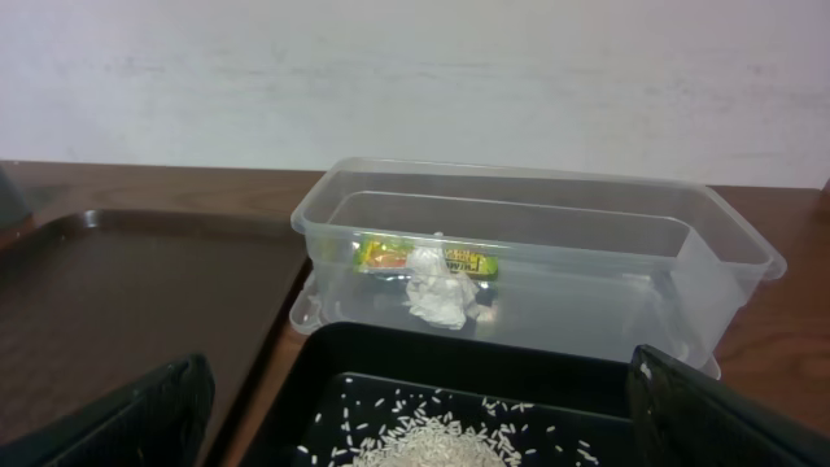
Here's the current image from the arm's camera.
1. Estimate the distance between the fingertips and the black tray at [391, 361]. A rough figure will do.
0.20 metres
